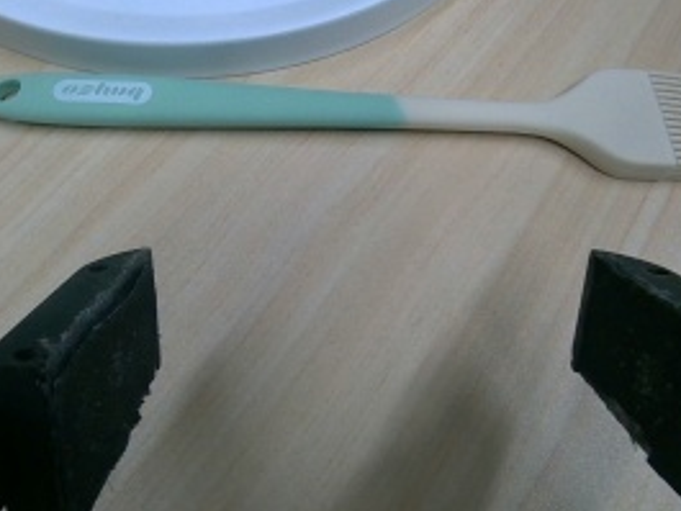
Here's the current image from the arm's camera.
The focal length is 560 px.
Estimate the camera's range to the mint-handled basting brush at pixel 379,114. No need to be exact. Answer in a sentence.
From where the picture was taken, the mint-handled basting brush at pixel 379,114 is about 14 centimeters away.
What is the depth value of the spot at pixel 548,83? No need to be exact. Answer in a sentence.
The picture puts the spot at pixel 548,83 at a depth of 16 centimeters.
please estimate depth for the spot at pixel 389,432
No need to be exact. Answer in a sentence.
The depth of the spot at pixel 389,432 is 12 centimeters.
How far back from the lens is the spot at pixel 181,409? No need to be exact. Answer in a sentence.
Looking through the camera, the spot at pixel 181,409 is about 11 centimeters away.
For this photo, is the spot at pixel 350,1 or the spot at pixel 474,414 closer to the camera? Answer in a sentence.
Depth-wise, of the spot at pixel 350,1 and the spot at pixel 474,414, the nearer is the spot at pixel 474,414.
